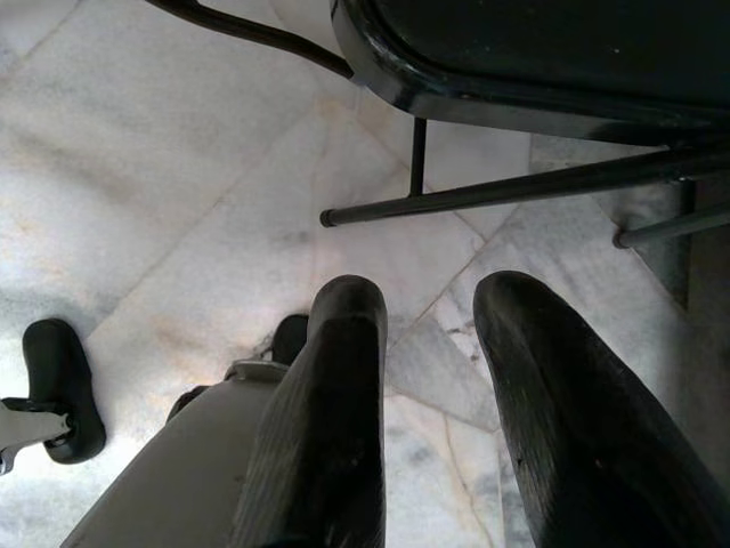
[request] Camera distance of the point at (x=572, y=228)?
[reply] 688 millimeters or so.
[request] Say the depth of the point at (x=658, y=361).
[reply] Close to 700 millimeters.
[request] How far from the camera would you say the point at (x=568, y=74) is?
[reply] The point at (x=568, y=74) sits about 255 millimeters away.
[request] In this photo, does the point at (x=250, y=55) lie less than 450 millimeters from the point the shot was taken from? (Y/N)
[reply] N
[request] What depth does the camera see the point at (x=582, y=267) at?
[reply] Close to 689 millimeters.
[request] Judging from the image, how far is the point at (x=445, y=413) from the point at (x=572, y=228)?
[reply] Looks like 335 millimeters.
